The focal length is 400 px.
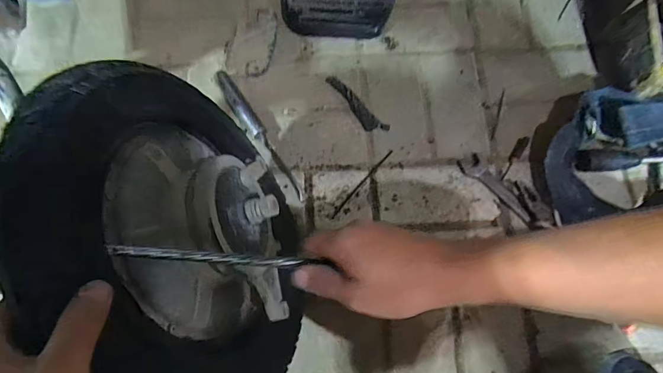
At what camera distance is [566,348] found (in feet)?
1.740

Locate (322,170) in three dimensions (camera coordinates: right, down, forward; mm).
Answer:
(-14, -24, 617)

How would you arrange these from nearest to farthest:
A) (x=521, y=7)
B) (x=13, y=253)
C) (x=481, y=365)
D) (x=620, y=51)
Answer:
(x=13, y=253) → (x=481, y=365) → (x=620, y=51) → (x=521, y=7)

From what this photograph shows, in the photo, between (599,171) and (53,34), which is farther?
(53,34)

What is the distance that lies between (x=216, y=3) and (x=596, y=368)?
81.1cm

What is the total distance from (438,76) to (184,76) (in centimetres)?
42.1

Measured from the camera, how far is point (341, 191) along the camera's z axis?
60.9cm

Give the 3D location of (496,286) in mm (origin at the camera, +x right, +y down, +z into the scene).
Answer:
(104, 63, 249)

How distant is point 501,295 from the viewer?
0.249 m

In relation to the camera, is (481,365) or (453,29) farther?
(453,29)

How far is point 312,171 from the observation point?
616 mm

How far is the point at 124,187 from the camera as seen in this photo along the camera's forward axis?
1.140 feet

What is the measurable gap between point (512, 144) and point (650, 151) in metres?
0.212

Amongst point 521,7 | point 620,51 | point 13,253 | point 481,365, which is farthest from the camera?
point 521,7

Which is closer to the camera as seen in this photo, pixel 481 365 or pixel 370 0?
pixel 481 365

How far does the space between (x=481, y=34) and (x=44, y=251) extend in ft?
2.257

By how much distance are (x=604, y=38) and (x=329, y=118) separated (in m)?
0.470

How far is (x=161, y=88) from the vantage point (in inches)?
16.80

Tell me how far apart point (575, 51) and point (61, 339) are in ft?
2.562

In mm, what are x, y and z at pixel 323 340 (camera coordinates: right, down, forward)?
(-11, 212, 549)

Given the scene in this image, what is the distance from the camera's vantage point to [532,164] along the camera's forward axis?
0.607 meters

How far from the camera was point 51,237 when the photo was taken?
0.263 m

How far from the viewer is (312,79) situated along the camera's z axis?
664 mm
